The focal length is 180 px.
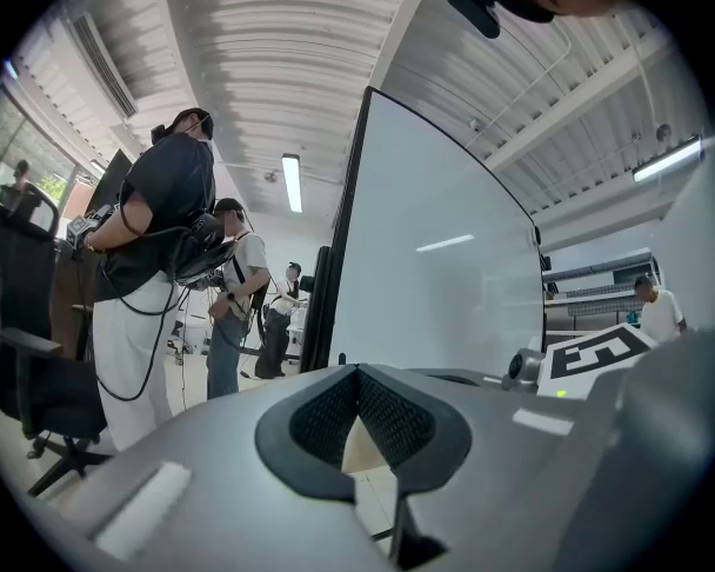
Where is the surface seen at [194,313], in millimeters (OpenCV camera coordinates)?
(-2782, 488, 2368)

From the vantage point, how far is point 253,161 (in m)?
1.943

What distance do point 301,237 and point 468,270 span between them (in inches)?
132.10

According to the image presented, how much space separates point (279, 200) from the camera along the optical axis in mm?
2874

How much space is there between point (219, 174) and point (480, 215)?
310.1 cm

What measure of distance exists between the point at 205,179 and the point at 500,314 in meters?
1.062

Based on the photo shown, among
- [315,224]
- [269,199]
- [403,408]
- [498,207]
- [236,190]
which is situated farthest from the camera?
[315,224]

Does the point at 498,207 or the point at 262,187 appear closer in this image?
the point at 498,207

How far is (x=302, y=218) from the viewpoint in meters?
3.370

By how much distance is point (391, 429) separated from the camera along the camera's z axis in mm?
76

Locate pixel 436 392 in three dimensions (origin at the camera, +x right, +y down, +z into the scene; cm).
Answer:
(3.7, 5.0, 7.2)

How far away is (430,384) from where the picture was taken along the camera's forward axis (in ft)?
0.260

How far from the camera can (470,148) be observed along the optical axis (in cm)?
146.2

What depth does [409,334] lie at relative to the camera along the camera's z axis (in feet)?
1.044

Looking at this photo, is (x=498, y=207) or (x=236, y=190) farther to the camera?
(x=236, y=190)

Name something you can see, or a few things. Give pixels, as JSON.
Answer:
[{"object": "cream bin", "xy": [356, 450]}]

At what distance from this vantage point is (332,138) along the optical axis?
162.8cm

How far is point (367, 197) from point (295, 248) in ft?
10.641
